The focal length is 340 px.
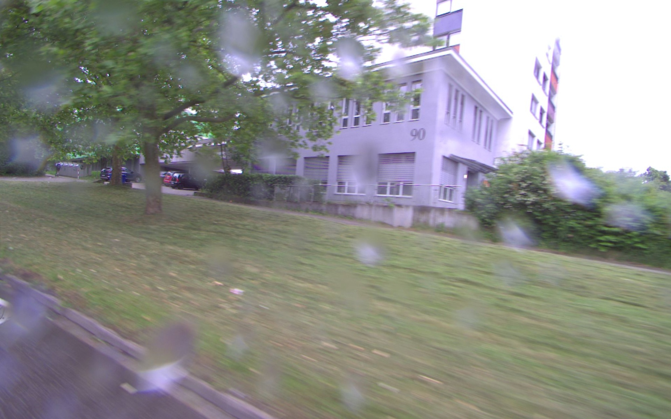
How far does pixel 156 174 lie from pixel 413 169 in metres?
12.1

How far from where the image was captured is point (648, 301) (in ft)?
18.8

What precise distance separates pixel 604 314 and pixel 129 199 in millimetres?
17798

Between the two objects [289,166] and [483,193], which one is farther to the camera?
[289,166]

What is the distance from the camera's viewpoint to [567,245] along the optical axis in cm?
1284

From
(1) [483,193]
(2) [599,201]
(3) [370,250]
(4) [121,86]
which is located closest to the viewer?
(4) [121,86]

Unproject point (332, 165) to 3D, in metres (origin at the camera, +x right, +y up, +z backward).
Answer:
(-0.31, 3.19, -21.43)

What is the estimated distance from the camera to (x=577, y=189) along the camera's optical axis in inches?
488

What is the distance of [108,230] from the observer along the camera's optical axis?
8623mm

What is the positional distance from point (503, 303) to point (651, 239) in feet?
34.8

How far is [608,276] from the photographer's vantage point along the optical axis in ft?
25.2

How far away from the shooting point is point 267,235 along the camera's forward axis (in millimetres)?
9202

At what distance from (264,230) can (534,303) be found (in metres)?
7.30

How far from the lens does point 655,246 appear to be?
455 inches

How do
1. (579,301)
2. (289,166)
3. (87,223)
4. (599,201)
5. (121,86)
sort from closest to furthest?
1. (121,86)
2. (579,301)
3. (87,223)
4. (599,201)
5. (289,166)

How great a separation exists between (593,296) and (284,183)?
17170 mm

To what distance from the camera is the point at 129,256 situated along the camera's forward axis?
6110mm

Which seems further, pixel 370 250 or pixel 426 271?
pixel 370 250

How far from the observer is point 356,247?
8.41m

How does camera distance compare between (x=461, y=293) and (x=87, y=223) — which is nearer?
(x=461, y=293)

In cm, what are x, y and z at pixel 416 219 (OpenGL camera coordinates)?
(368, -4, -1607)

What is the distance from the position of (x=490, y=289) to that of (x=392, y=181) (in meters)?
13.5

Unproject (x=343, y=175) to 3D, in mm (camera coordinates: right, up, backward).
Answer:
(400, 2518, -20953)
